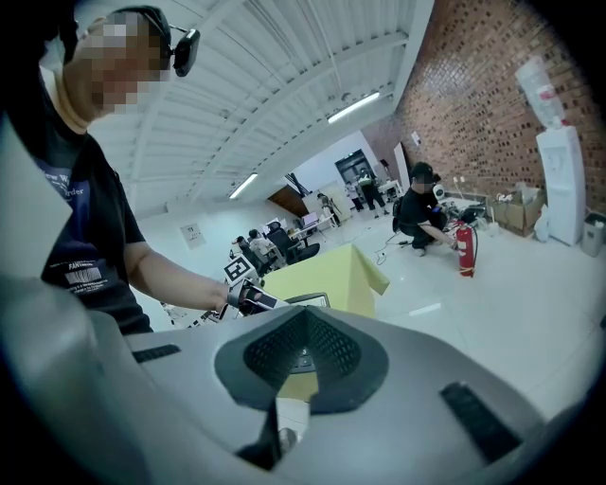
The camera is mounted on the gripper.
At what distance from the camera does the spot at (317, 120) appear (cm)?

Approx. 294 cm.

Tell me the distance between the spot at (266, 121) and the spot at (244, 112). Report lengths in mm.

Approx. 585 mm.

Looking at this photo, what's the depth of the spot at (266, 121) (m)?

Approx. 2.28 m.

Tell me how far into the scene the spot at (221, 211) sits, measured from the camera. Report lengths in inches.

Approx. 161 in.

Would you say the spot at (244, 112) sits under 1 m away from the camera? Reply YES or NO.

NO.

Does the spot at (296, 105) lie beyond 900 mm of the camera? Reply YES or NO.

YES.

